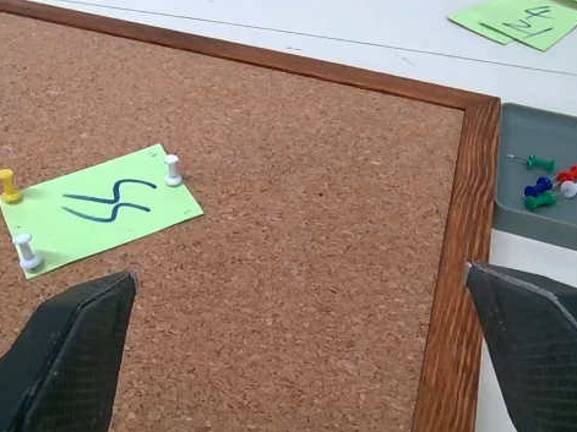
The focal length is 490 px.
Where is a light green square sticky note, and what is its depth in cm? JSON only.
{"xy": [81, 214], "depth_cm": 20.4}
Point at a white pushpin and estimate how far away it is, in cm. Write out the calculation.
Pixel: (30, 261)
Opposite edges: (22, 234), (32, 268)
Size in pixels = √((32 - 22)² + (268 - 234)²) = 35 px
True size ≈ 1.3 cm
Distance from the camera = focal length × true size / size in pixels = 490 × 1.3 / 35 = 18.2 cm
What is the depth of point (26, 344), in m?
0.069
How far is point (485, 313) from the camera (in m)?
0.096
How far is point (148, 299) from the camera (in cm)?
17.7
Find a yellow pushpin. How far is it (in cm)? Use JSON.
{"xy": [10, 196], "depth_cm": 20.6}
